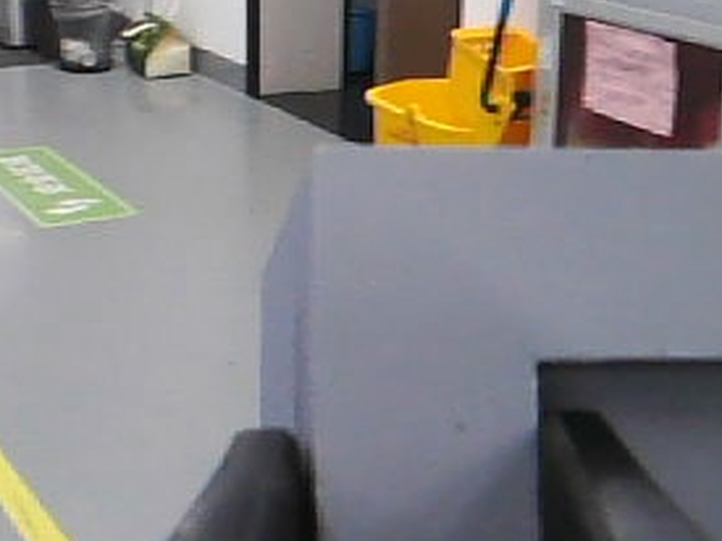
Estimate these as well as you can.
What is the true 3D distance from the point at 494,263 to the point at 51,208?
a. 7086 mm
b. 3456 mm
b.
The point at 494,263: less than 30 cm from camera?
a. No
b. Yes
b.
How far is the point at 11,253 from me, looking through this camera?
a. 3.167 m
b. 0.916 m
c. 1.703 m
a.
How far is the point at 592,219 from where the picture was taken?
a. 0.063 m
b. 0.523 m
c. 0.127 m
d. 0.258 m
c.
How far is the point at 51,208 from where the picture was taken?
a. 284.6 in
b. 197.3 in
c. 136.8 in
c.
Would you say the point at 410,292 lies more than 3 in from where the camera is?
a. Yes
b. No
a.
